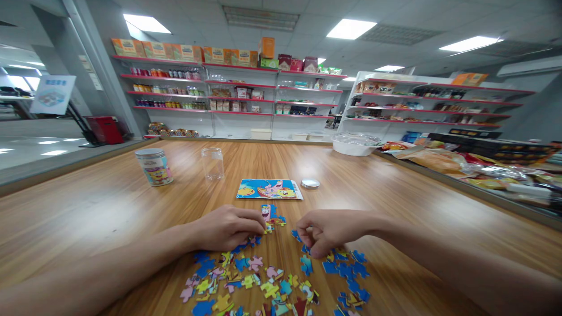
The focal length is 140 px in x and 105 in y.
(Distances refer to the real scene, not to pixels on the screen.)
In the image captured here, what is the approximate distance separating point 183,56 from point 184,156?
8.020ft

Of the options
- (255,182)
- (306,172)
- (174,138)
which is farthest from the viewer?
(174,138)

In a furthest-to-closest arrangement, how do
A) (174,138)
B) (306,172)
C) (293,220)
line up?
(174,138) → (306,172) → (293,220)

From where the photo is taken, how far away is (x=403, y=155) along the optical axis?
707 mm

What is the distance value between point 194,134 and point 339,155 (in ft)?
9.535

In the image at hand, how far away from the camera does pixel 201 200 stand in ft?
1.050

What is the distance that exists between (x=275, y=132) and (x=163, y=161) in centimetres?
269.3

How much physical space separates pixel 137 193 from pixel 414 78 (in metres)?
3.823

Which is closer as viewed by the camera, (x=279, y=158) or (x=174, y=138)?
(x=279, y=158)

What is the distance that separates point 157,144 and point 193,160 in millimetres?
344

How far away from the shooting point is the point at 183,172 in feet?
1.419

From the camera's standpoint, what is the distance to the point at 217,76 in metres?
2.208

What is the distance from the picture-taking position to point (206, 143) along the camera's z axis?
759 mm

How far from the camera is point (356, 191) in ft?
1.394

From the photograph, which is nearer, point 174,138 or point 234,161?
point 234,161

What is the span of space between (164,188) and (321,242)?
1.312 feet

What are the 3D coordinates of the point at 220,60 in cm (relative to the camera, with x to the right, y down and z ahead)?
(-91.1, -194.2, 198.8)

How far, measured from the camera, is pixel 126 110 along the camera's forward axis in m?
2.153

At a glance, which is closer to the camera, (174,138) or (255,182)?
(255,182)

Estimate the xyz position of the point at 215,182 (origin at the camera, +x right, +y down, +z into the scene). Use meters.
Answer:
(-0.192, 0.095, 0.395)

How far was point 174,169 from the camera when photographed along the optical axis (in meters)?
0.447

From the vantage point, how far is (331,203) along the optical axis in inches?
14.13

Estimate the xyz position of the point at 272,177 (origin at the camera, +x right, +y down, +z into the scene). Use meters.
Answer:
(-0.030, 0.083, 0.452)
